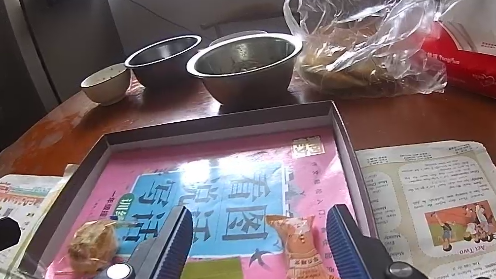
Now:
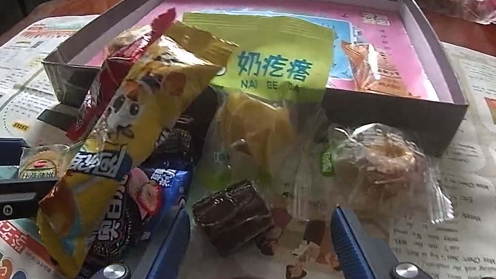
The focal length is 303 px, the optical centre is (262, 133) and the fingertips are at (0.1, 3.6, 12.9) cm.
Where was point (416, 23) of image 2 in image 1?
[345, 148]
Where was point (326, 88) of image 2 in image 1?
out of view
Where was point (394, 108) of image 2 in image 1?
out of view
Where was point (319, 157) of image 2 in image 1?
out of view
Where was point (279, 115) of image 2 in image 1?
out of view
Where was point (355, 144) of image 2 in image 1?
out of view
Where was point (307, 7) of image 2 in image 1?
[241, 146]
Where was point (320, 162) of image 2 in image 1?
out of view
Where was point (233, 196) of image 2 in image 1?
out of view
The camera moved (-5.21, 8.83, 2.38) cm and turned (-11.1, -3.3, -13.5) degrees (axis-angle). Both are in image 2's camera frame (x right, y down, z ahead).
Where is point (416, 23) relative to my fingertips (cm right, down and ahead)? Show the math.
Same point in image 1: (345, 148)
Lens distortion: too large to triangulate
Depth by eye ~ 24.8 cm
Right of the camera ~ 14.7 cm
Down from the camera ~ -10.4 cm
From the fingertips = (right, down, depth) - fingertips = (14.7, -10.4, 24.8) - (0.1, 3.6, 12.9) = (14.6, -14.0, 11.9) cm
Between the fingers? no
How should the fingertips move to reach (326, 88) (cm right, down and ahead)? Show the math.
Same point in image 1: out of view, so can't triangulate
Depth by eye ~ 14.9 cm
Right of the camera = (x - centre x) * depth / focal length = (326 - 262) * 14.9 / 303 = 3.1 cm
Down from the camera = (y - centre y) * depth / focal length = (88 - 133) * 14.9 / 303 = -2.2 cm
From the fingertips = (right, down, depth) - fingertips = (3.1, -2.2, 14.9) - (0.1, 3.6, 12.9) = (3.0, -5.8, 2.0) cm
Between the fingers? no
